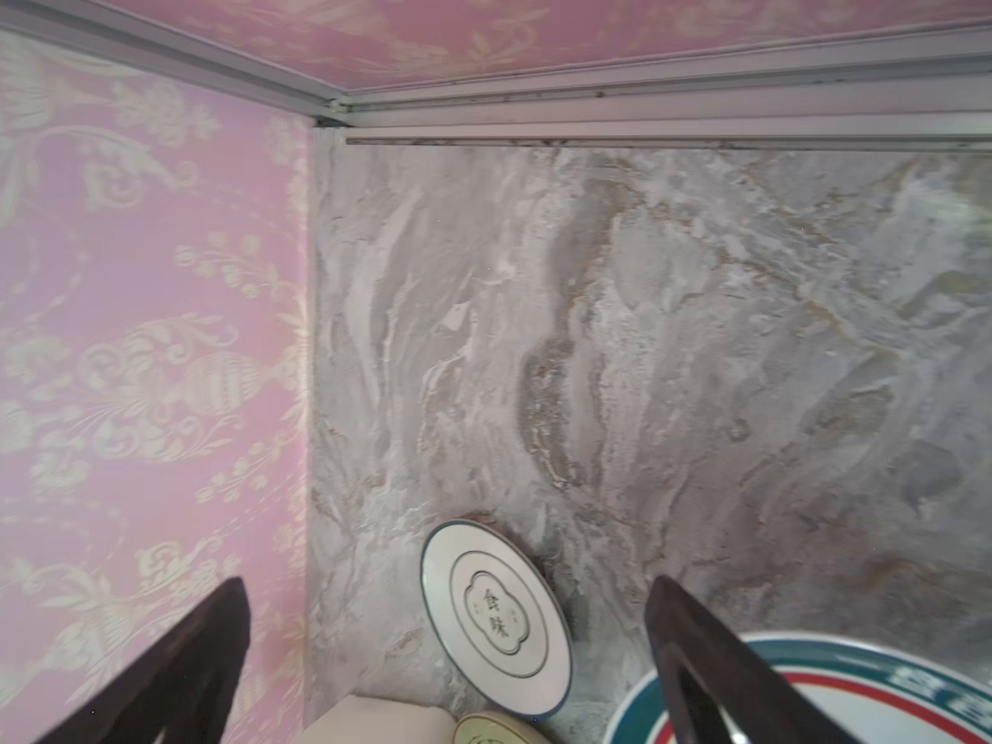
**Question:** Going 390 mm along the direction the fingers point: short of the white dark-rimmed plate at column 493, row 619 still? Return a boolean.
**Answer:** False

**Question:** By how much, and which way, is the white dark-rimmed plate at column 493, row 619 off to the side of the gripper?
**Answer:** 50 mm right

